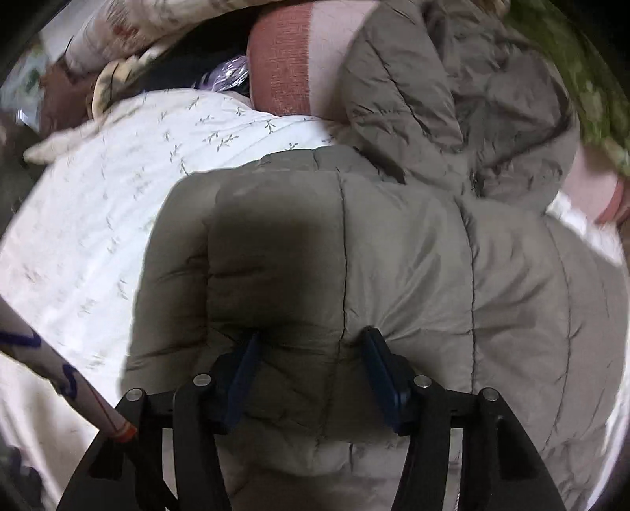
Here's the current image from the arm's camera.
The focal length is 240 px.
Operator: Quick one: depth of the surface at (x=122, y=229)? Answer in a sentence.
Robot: That's 19.2 centimetres.
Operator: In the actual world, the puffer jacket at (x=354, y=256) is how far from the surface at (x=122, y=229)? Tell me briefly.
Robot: Somewhere around 23.5 centimetres.
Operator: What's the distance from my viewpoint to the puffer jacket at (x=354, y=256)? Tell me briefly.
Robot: About 10.7 centimetres.
